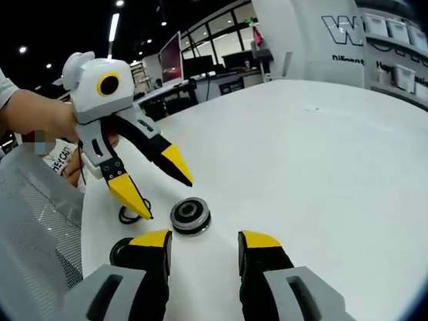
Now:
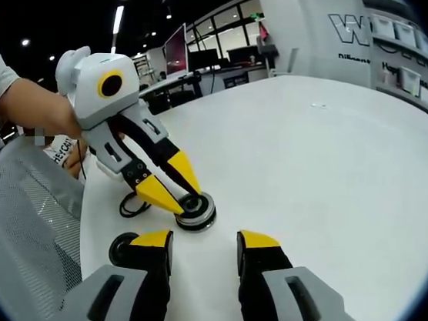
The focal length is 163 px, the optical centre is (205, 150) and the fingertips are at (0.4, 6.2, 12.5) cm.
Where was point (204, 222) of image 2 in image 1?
[200, 226]
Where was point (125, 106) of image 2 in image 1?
[121, 108]
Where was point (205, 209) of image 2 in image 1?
[200, 214]
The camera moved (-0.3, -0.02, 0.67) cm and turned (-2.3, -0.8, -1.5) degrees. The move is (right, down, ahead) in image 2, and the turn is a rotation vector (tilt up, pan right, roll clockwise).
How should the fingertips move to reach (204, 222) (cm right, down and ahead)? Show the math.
Match in image 1: (200, 226)
Lens distortion: small
With the camera's turn undone = (200, 226) rotated by (2.3, 0.8, 1.5) degrees = (200, 218)
Shift in x = 200 - 204 = -4 px, too small to triangulate
Estimated depth: about 14.3 cm
Right of the camera: about -0.1 cm
Down from the camera: about 6.7 cm
Offset = (right, down, depth) - fingertips = (-0.1, 6.7, 14.3) - (0.4, 6.2, 12.5) = (-0.5, 0.5, 1.8) cm
Would the fingertips close on that exact spot? no
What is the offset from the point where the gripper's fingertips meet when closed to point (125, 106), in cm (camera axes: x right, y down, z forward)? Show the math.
Match in image 1: (121, 108)
Lens distortion: too large to triangulate
Estimated depth: about 16.6 cm
Right of the camera: about -9.2 cm
Down from the camera: about -5.1 cm
Offset = (right, down, depth) - fingertips = (-9.2, -5.1, 16.6) - (0.4, 6.2, 12.5) = (-9.6, -11.3, 4.1) cm
Would the fingertips close on that exact spot? no
